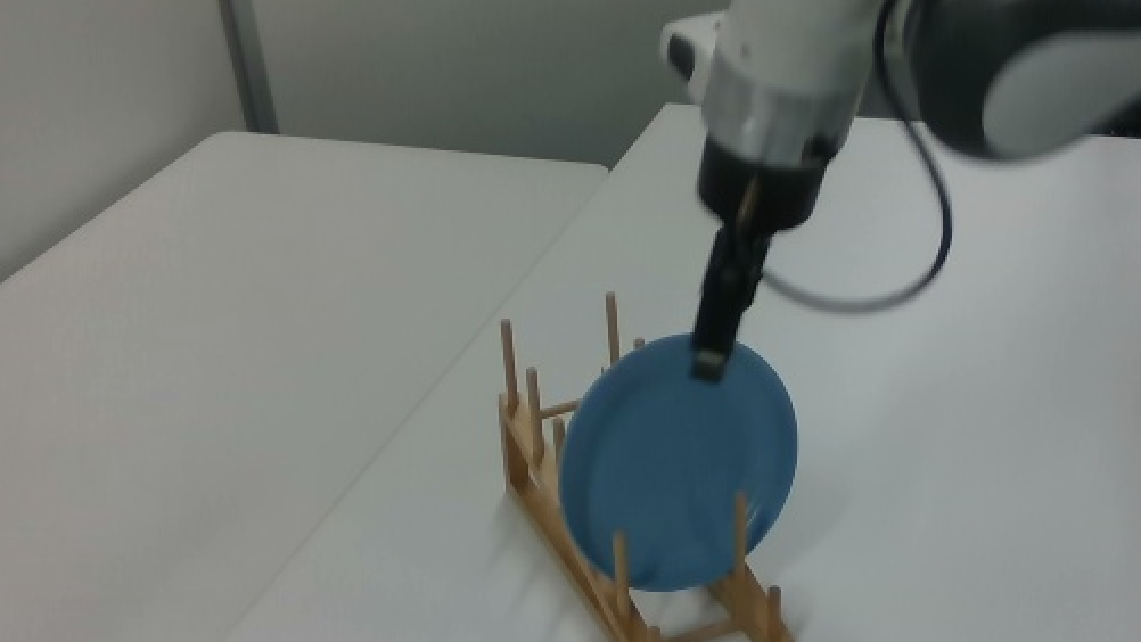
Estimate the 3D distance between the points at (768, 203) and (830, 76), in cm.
9.1
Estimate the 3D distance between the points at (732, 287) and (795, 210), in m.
0.059
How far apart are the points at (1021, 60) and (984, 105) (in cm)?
2.7
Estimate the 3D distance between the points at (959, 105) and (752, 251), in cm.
18.7
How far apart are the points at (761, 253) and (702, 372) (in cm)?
8.7
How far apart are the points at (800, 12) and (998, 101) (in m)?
0.116
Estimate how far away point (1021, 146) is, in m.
0.687
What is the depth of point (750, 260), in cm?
84.5
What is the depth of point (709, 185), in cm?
83.1
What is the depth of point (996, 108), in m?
0.670
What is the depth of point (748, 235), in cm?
83.5
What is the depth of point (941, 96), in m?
0.685
